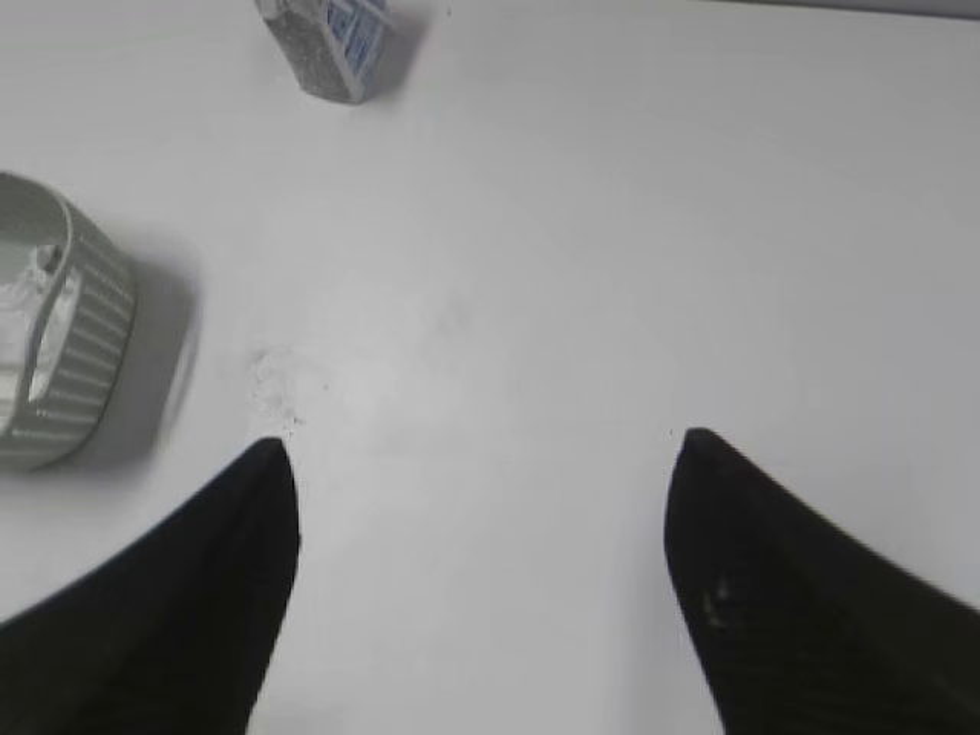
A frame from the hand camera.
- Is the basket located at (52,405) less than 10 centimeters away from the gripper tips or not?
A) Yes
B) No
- B) No
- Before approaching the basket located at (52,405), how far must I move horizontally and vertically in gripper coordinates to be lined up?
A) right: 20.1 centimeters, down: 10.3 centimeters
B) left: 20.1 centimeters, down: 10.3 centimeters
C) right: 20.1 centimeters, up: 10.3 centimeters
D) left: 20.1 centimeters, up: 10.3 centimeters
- B) left: 20.1 centimeters, down: 10.3 centimeters
